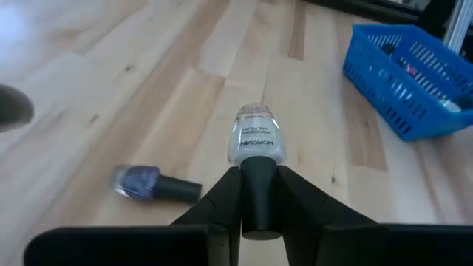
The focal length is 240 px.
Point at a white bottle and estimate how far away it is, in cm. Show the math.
Location: (256, 138)
Edge pixels: (230, 135), (281, 133)
Apparent size = √((281 − 230)² + (135 − 133)²) = 51 px
Actual size ≈ 2.5 cm
Depth = focal length × actual size ÷ apparent size = 240 × 2.5 ÷ 51 = 11.8 cm
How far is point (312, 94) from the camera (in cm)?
28.7
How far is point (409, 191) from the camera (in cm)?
22.2
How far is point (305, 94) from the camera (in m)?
0.285
